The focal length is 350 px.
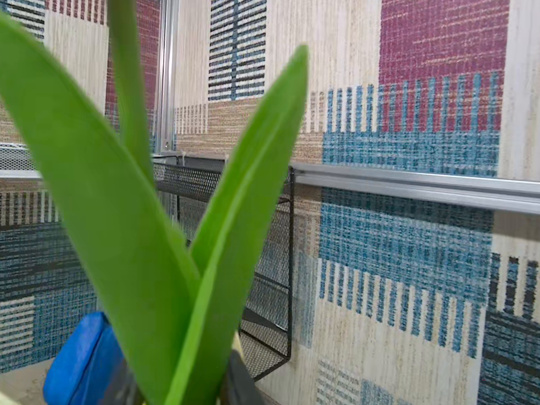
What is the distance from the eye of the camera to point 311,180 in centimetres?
56.5

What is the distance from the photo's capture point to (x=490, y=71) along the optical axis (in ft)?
1.507

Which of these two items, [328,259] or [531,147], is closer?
[531,147]

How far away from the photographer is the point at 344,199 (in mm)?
586

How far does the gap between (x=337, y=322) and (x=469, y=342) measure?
16.7cm

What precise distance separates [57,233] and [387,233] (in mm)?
618

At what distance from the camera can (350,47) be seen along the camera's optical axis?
0.550 meters

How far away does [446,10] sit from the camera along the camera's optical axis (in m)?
0.474

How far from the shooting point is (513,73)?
44.7cm

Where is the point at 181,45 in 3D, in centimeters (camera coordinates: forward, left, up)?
(80.1, 21.2, 35.1)

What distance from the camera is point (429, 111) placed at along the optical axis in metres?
0.500

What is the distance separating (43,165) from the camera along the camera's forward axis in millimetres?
57

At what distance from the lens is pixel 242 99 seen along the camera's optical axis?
2.263 feet

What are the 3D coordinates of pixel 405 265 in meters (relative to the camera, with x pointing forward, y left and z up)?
(0.542, -0.170, -0.076)

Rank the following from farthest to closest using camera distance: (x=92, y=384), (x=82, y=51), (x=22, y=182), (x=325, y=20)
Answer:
(x=82, y=51)
(x=22, y=182)
(x=325, y=20)
(x=92, y=384)

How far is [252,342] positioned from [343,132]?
1.264ft

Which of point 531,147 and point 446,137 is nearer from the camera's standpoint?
point 531,147

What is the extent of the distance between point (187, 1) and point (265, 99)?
0.835m

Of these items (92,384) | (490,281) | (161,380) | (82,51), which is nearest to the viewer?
(161,380)

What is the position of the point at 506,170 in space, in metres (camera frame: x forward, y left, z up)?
(0.465, -0.248, 0.036)

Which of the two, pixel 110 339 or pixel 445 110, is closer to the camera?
pixel 110 339

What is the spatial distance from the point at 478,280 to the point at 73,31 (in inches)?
30.65

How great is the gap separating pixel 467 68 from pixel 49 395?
0.509m
